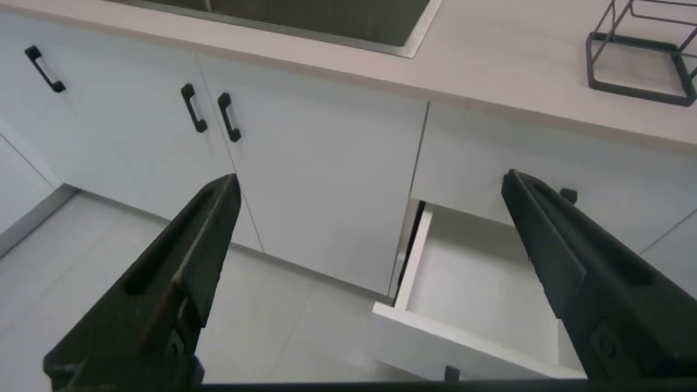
How far off is pixel (x=467, y=222) from whoever took this picture (millimeters)?

842 mm

How far off is pixel (x=462, y=365) from whoever took this picture (millimeters)?

558 mm

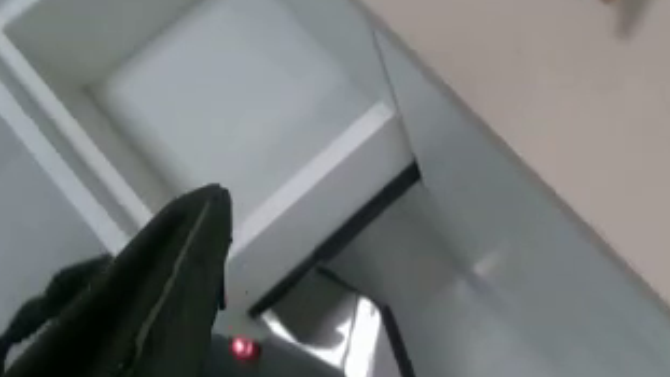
How far off is pixel (x=289, y=270) from whoever took this picture (millimeters)?

738 mm

How far off is pixel (x=289, y=276) from whoever took this picture (millimeters)?

754 mm

